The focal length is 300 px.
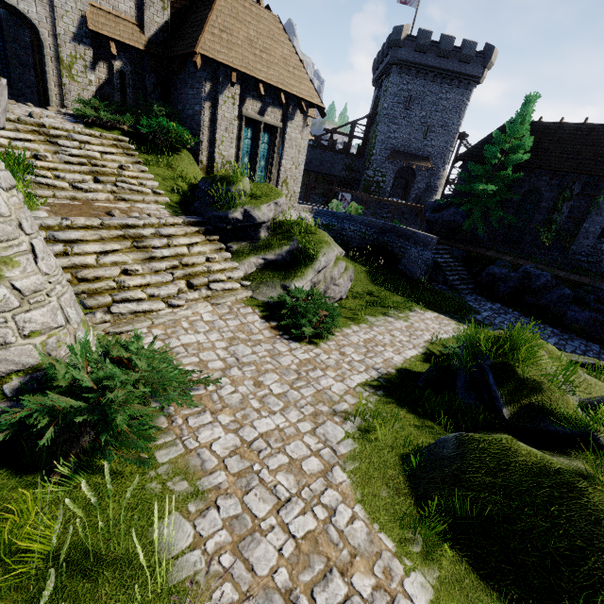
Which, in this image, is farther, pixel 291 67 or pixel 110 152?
pixel 291 67

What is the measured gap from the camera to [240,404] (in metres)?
5.29

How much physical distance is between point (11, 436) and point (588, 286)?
22.5m

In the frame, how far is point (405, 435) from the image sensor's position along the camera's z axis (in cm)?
554

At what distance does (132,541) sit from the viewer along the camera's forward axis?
122 inches

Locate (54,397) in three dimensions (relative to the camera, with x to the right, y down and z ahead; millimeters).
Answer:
(-2753, 1064, 3355)

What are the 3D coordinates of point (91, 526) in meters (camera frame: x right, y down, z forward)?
(-2.19, 2.33, 3.14)

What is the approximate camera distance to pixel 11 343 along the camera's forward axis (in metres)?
3.58

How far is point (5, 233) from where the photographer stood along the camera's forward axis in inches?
136

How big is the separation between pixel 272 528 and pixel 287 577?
19.5 inches

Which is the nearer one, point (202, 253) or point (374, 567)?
point (374, 567)

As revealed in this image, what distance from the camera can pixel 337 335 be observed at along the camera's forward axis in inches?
350

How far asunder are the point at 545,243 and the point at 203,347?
2495 cm

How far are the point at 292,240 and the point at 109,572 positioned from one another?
885cm

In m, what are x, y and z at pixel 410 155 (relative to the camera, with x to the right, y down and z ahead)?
(13.41, -18.21, 37.47)

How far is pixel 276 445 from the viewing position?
4.65 meters

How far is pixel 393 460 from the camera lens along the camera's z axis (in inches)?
194

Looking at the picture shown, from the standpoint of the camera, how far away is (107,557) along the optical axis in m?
2.94

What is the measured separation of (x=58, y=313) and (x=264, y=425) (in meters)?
3.37

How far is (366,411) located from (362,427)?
1.23 ft

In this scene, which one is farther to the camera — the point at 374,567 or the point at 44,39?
the point at 44,39

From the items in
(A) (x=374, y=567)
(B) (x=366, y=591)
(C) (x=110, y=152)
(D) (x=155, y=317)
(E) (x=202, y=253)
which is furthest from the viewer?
(C) (x=110, y=152)

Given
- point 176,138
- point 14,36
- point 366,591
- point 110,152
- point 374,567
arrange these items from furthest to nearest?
point 14,36
point 176,138
point 110,152
point 374,567
point 366,591
